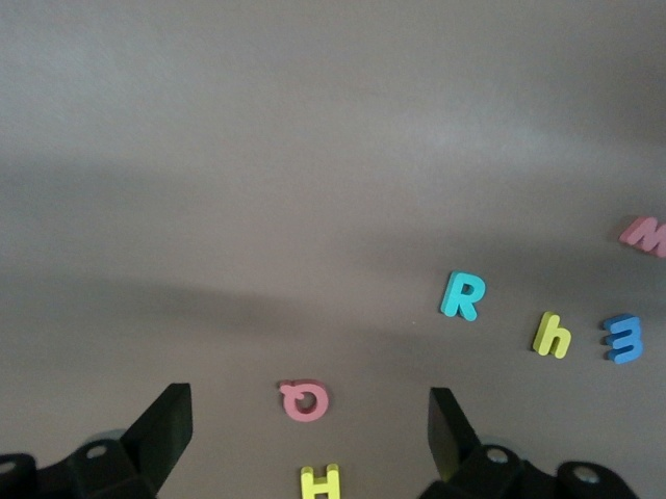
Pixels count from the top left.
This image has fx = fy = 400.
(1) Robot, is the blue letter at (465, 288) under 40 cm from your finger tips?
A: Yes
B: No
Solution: A
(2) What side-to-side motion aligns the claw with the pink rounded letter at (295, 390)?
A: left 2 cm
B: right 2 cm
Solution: A
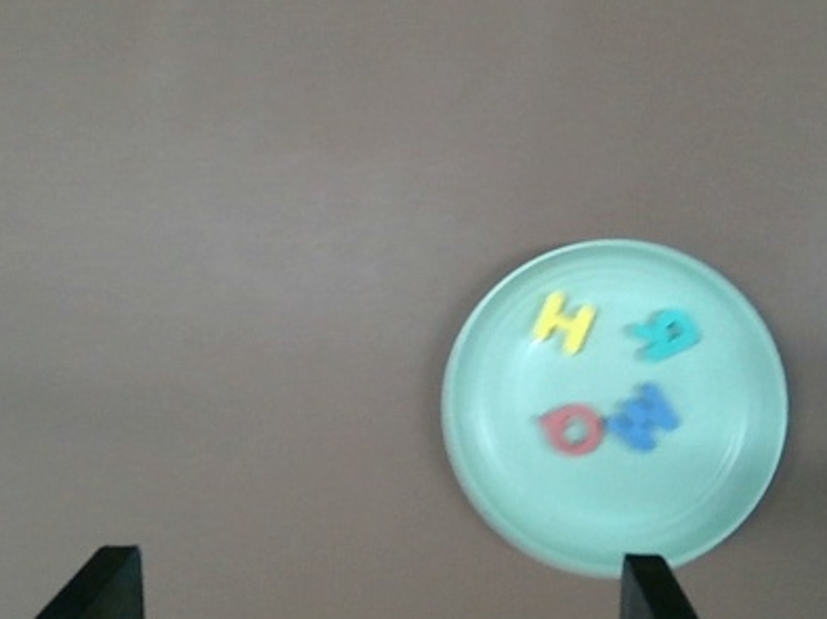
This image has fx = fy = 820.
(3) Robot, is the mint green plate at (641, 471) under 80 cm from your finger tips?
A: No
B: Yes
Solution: B
